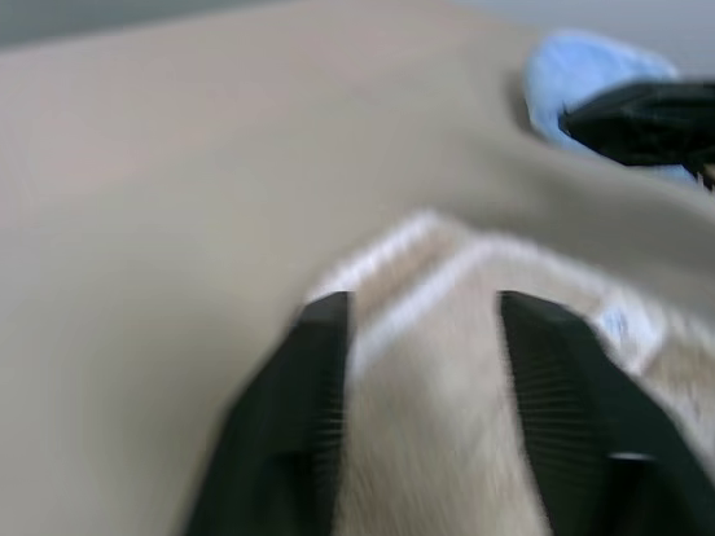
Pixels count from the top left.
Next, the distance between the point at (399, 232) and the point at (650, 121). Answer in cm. 12.8
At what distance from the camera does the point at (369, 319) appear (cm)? 22.4
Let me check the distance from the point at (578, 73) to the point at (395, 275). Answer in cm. 24.6
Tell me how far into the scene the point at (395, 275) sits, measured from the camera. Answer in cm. 24.6
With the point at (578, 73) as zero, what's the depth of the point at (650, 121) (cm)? -19.8
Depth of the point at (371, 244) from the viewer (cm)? 26.0
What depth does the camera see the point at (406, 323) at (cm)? 22.5
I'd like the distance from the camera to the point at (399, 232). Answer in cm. 27.0
